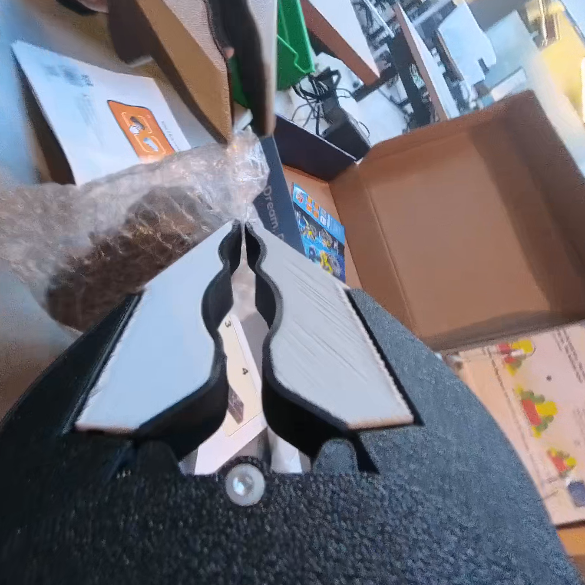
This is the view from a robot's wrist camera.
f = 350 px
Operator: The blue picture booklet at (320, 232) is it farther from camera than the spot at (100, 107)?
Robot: Yes.
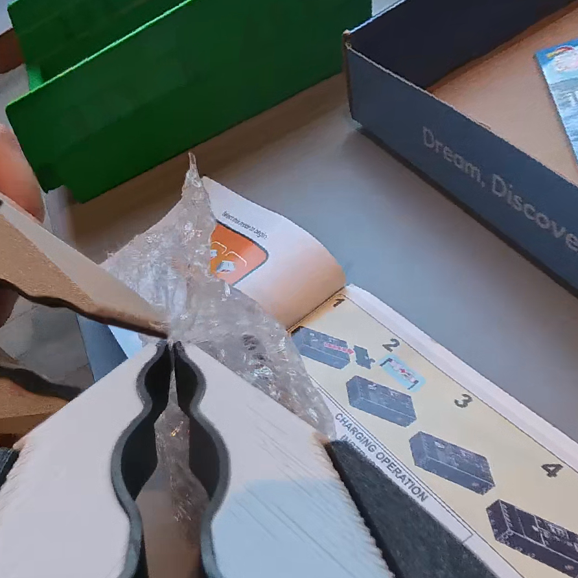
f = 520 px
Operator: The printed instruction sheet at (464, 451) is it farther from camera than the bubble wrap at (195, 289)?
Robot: Yes.
